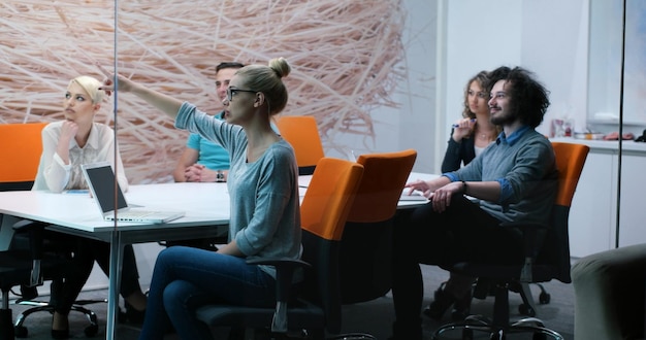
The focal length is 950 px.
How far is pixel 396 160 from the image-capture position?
3.54 m

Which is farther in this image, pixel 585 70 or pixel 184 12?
pixel 585 70

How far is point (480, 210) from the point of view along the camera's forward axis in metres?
3.72

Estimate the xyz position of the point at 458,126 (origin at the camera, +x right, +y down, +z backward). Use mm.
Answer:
(525, -170, -3658)

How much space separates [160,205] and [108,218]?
7.8 inches

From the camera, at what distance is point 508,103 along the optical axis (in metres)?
3.68

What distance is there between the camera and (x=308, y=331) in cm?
344

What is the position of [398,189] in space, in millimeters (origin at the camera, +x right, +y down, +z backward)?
(281, 71, -3508)

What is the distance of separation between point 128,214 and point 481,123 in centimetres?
138

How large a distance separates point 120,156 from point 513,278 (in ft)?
5.55

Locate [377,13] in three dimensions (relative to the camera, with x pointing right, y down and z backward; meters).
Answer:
(0.20, -0.59, -3.56)

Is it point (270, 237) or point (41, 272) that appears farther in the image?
point (41, 272)

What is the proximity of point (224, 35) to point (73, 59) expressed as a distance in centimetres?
148

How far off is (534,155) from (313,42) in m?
1.02

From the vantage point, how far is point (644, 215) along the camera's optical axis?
14.1 ft

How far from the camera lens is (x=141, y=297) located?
11.3ft

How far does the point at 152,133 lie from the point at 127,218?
325 mm

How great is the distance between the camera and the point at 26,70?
5031 mm

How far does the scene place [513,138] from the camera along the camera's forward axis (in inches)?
144

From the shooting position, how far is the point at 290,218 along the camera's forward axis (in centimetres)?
325
